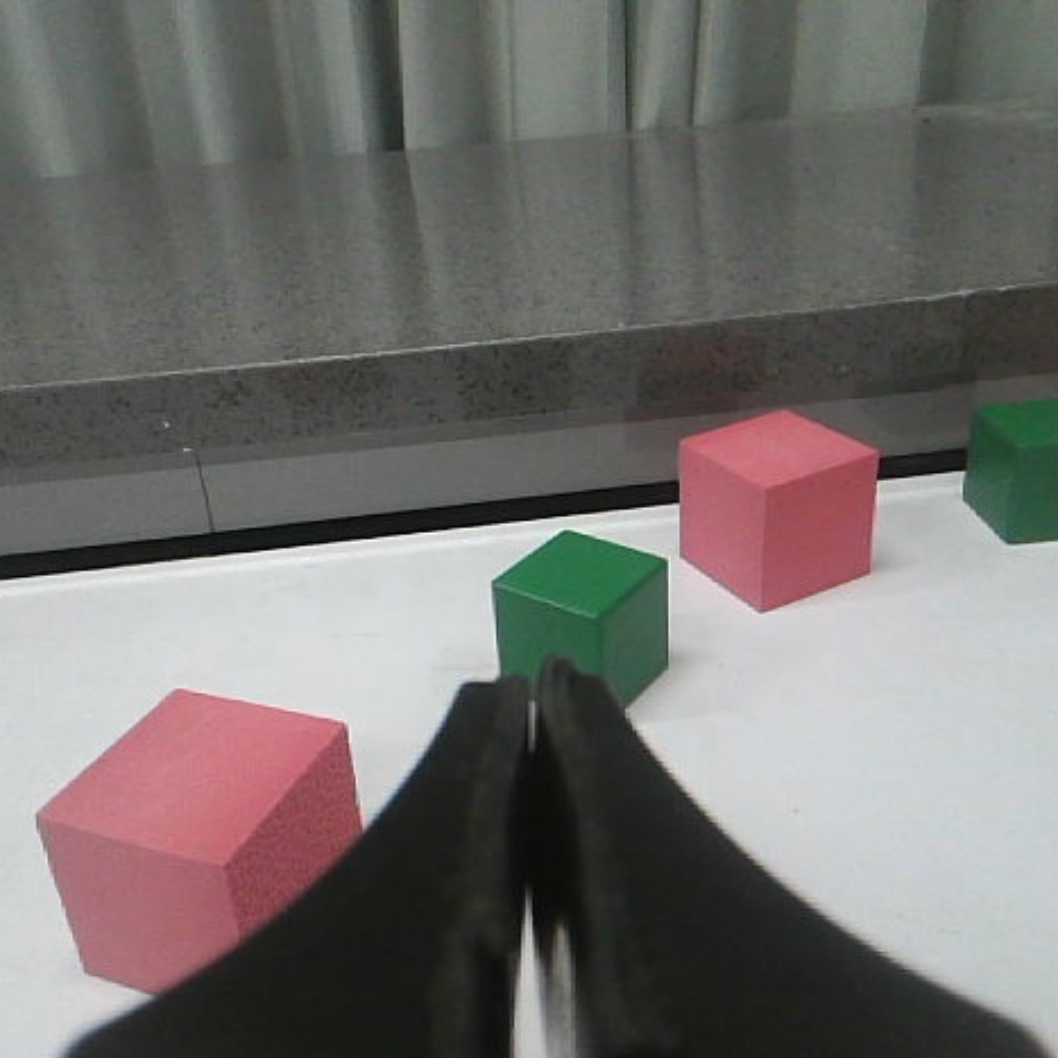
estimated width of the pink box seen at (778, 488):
81 millimeters
